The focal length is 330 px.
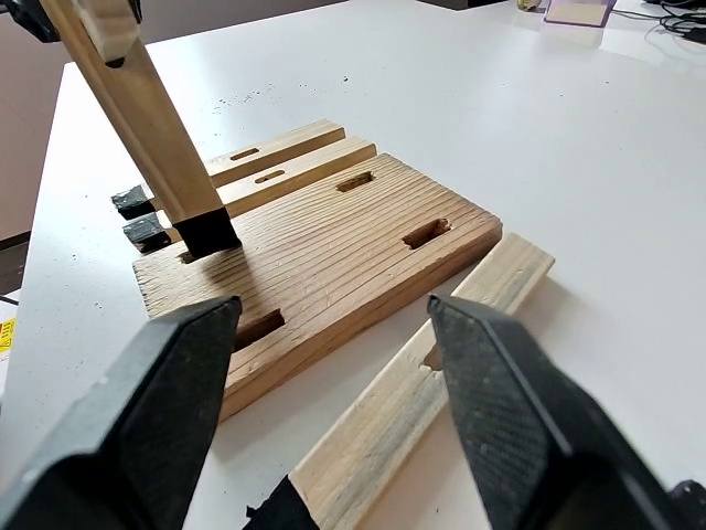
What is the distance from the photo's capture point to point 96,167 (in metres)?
0.376

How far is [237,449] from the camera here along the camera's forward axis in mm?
160

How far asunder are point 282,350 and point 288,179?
0.545 ft

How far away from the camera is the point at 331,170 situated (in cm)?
29.6

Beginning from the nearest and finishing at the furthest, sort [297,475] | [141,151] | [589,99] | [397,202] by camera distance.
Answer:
[297,475]
[141,151]
[397,202]
[589,99]

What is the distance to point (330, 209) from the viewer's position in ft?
0.788

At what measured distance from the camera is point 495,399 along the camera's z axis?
6.5 centimetres

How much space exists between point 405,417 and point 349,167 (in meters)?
0.207

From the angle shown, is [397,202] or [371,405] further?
[397,202]

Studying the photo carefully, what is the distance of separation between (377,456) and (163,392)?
0.099 m

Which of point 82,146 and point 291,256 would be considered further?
point 82,146

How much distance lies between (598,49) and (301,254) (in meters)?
0.584

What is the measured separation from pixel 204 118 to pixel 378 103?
222mm

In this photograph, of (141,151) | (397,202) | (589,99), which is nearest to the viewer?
(141,151)

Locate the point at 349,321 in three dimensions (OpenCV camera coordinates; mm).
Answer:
(1, 20, 180)

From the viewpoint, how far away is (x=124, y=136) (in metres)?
0.172

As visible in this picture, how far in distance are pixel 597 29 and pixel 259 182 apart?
0.642 metres

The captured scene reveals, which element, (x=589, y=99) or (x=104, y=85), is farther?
(x=589, y=99)

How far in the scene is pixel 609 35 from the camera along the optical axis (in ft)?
1.704

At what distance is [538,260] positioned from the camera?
195mm

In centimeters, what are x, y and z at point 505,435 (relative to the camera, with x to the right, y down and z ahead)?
(2.9, 2.8, 6.2)

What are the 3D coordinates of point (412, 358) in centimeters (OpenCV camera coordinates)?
(3.1, 3.5, 15.9)

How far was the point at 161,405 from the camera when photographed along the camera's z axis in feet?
0.203
